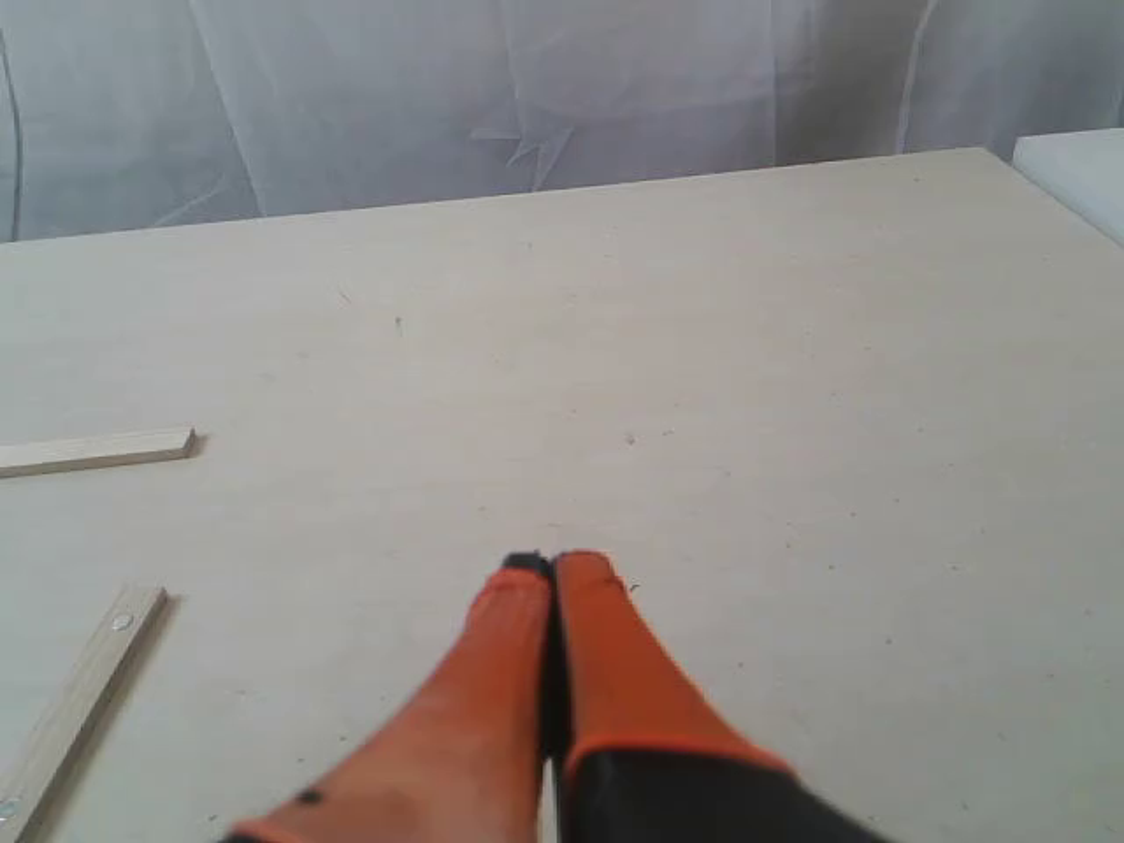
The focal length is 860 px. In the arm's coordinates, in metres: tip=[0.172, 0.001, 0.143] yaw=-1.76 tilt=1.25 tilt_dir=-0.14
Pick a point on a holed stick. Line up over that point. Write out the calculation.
Holed stick: at (79, 705)
Spot straight below the gripper: below the picture
Error right in the picture: about -0.190 m
Error up in the picture: about 0.098 m
Picture right, in the arm's axes = (cos(yaw), sin(yaw)) = (cos(-1.76), sin(-1.76)) = (-0.188, -0.982)
Picture up, in the arm's axes = (-sin(yaw), cos(yaw)) = (0.982, -0.188)
Move = error right * picture right + error up * picture up = -0.190 * (-0.188, -0.982) + 0.098 * (0.982, -0.188) = (0.132, 0.168) m
New position = tip + move = (0.172, 0.001) + (0.132, 0.168) = (0.304, 0.169) m
Length of the move = sqrt(0.132^2 + 0.168^2) = 0.214 m
Lined up before moving (within 0.02 m)? 0.214 >= 0.02, so no
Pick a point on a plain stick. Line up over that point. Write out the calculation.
Plain stick: at (97, 452)
Spot straight below the gripper: below the picture
Error right in the picture: about -0.245 m
Error up in the picture: about 0.237 m
Picture right, in the arm's axes = (cos(yaw), sin(yaw)) = (cos(-1.76), sin(-1.76)) = (-0.188, -0.982)
Picture up, in the arm's axes = (-sin(yaw), cos(yaw)) = (0.982, -0.188)
Move = error right * picture right + error up * picture up = -0.245 * (-0.188, -0.982) + 0.237 * (0.982, -0.188) = (0.279, 0.196) m
New position = tip + move = (0.172, 0.001) + (0.279, 0.196) = (0.451, 0.197) m
Length of the move = sqrt(0.279^2 + 0.196^2) = 0.341 m
Lined up before moving (within 0.02 m)? 0.341 >= 0.02, so no
